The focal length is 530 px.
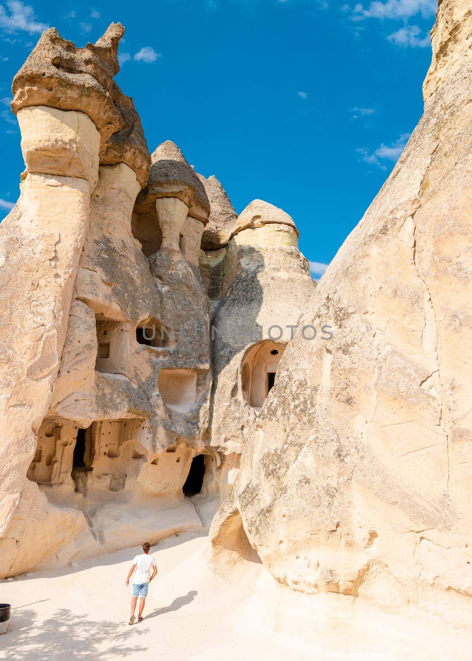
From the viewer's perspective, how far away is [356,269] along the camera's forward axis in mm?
5504

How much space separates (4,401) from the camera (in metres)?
6.99

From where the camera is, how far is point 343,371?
17.4 ft

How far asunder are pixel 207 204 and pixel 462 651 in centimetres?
989

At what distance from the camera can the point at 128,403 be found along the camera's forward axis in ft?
28.9

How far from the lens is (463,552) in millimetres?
4457

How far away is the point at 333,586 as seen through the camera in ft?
16.1

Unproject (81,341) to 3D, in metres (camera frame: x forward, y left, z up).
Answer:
(8.11, 2.38, -0.17)

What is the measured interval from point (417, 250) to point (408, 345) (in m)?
0.95

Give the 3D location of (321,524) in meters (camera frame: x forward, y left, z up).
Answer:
(4.98, -0.81, -1.83)

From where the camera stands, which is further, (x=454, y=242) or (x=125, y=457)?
(x=125, y=457)

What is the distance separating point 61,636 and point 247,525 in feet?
7.63

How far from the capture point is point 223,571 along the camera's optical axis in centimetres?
661

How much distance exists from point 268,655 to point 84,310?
550 centimetres

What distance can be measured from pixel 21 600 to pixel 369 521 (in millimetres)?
4465

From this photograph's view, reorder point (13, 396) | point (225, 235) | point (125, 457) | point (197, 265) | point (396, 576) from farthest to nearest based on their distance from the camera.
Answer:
point (225, 235) > point (197, 265) > point (125, 457) > point (13, 396) > point (396, 576)

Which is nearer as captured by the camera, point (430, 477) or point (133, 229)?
point (430, 477)

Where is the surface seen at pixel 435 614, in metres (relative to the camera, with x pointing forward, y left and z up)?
(4.53, -1.71, -2.44)

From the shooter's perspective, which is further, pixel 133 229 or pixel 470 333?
pixel 133 229

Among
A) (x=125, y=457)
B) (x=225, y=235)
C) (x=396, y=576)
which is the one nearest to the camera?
(x=396, y=576)

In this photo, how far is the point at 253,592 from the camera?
20.4 ft

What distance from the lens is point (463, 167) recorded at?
495 cm

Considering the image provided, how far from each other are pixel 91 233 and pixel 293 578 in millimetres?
6353
